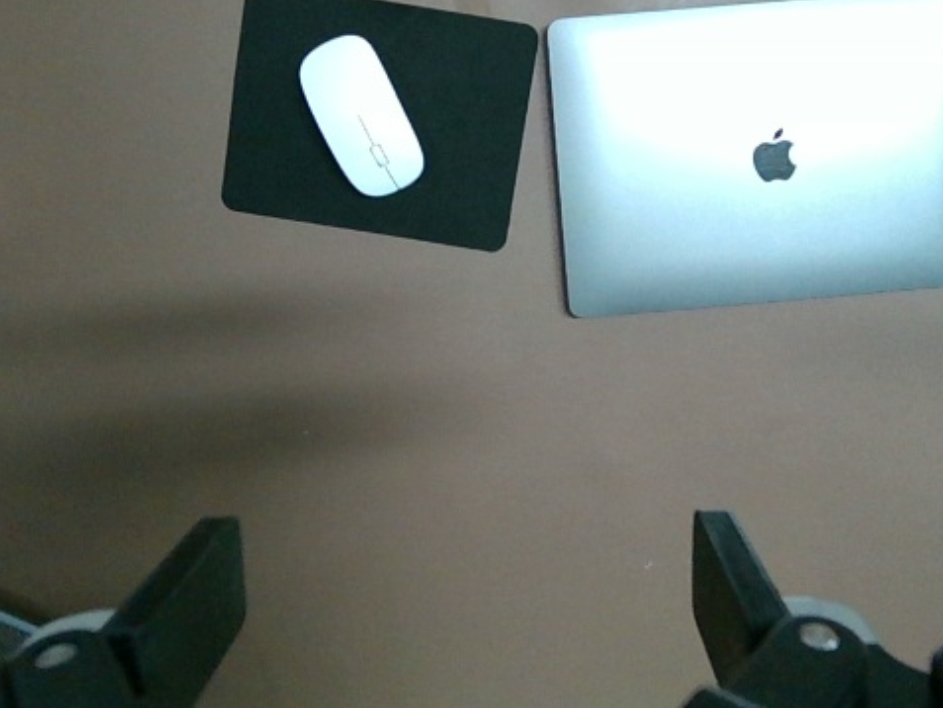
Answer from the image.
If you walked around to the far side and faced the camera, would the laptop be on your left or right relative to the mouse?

left

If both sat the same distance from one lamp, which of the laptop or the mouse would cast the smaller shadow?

the mouse

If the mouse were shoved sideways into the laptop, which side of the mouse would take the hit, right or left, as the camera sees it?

right

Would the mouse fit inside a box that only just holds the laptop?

yes

